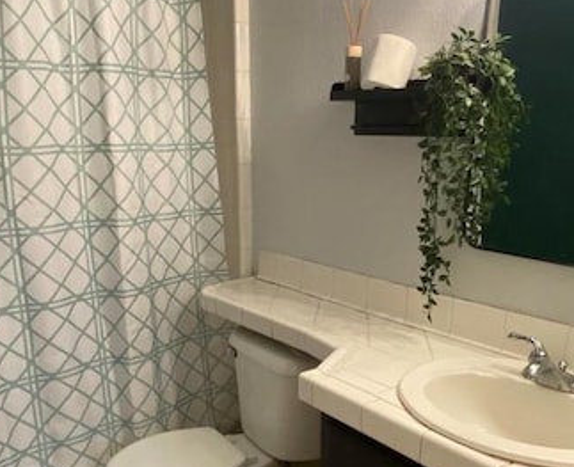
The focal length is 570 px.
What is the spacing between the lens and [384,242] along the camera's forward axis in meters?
1.63

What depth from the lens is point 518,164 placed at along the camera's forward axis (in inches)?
51.1

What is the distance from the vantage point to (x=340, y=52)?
64.6 inches

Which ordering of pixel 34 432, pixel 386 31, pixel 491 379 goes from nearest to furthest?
pixel 491 379
pixel 386 31
pixel 34 432

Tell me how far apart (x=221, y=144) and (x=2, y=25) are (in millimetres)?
822

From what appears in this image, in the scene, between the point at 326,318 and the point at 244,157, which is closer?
the point at 326,318

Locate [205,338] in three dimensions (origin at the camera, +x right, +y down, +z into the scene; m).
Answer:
(-0.29, 0.37, 2.11)

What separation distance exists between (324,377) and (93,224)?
920mm

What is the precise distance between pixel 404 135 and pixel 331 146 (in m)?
0.34

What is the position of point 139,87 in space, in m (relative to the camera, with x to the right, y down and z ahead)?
(-0.47, -0.46, 1.77)

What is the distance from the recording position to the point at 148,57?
1.77 meters

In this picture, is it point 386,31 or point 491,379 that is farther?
point 386,31

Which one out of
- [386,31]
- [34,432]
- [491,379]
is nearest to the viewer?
[491,379]

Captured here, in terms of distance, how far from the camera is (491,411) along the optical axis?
126 cm

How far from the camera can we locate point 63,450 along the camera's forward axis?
6.19ft

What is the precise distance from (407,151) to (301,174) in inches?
17.2

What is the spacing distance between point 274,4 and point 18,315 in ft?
4.04

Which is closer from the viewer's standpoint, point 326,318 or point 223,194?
point 326,318

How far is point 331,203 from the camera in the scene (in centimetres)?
177

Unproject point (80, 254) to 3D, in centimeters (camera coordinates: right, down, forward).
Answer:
(-63, 6, 177)

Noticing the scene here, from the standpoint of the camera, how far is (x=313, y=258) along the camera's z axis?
187 cm

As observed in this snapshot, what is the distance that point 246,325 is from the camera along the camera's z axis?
69.6 inches

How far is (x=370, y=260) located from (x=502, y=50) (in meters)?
0.69
